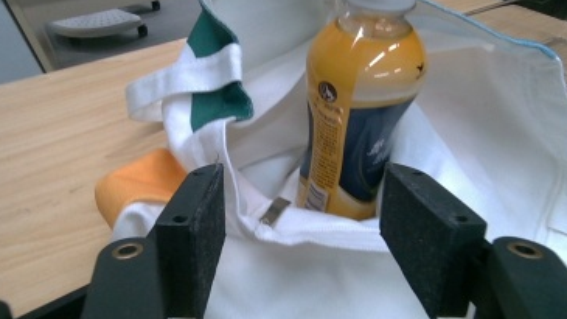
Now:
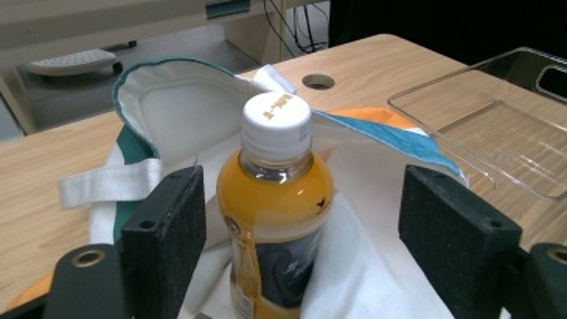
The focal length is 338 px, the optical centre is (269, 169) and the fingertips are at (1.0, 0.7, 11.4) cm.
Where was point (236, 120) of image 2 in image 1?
[311, 24]
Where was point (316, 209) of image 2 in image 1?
[415, 72]
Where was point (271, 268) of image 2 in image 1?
[357, 144]
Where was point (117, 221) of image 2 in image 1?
[192, 115]
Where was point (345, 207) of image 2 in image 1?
[417, 110]
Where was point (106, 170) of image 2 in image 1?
[181, 64]
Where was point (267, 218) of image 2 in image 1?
[369, 76]
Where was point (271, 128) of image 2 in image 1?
out of view
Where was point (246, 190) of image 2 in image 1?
[347, 48]
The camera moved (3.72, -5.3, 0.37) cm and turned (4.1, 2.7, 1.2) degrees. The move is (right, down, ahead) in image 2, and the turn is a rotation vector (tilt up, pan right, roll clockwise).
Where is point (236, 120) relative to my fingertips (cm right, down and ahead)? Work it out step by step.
In image 1: (311, 24)
Lens distortion: small
Without the rotation = (311, 24) rotated by (-4.1, -2.7, -1.2) degrees = (291, 52)
Shift in y = 52 - 120 = -68 px
Pixels from centre = 52 - 169 = -117 px
Depth = (focal length * move down - pixels from centre * move ahead) / shift = (338 * (-5.3) - (-117) * 0.37) / (-68) = (-1791.4 - (-43.29)) / (-68) = -1748.11 / (-68) = 25.7 cm
Right of the camera = (x - centre x) * depth / focal length = (236 - 269) * 25.7 / 338 = -2.5 cm
Down from the camera = (y - centre y) * depth / focal length = (120 - 169) * 25.7 / 338 = -3.7 cm
Offset = (right, down, depth) - fingertips = (-2.5, -3.7, 25.7) - (1.0, 0.7, 11.4) = (-3.5, -4.4, 14.3) cm
Would closing now pinch that exact spot? no
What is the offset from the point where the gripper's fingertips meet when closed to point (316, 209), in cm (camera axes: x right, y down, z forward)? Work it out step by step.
In image 1: (415, 72)
Lens distortion: small
Without the rotation = (415, 72) rotated by (-4.1, -2.7, -1.2) degrees = (392, 96)
Shift in y = 96 - 209 = -113 px
Pixels from centre = 96 - 169 = -73 px
Depth = (focal length * move down - pixels from centre * move ahead) / shift = (338 * (-5.3) - (-73) * 0.37) / (-113) = (-1791.4 - (-27.01)) / (-113) = -1764.39 / (-113) = 15.6 cm
Right of the camera = (x - centre x) * depth / focal length = (316 - 269) * 15.6 / 338 = 2.2 cm
Down from the camera = (y - centre y) * depth / focal length = (209 - 169) * 15.6 / 338 = 1.8 cm
Offset = (right, down, depth) - fingertips = (2.2, 1.8, 15.6) - (1.0, 0.7, 11.4) = (1.2, 1.1, 4.2) cm
Would closing now pinch that exact spot? no
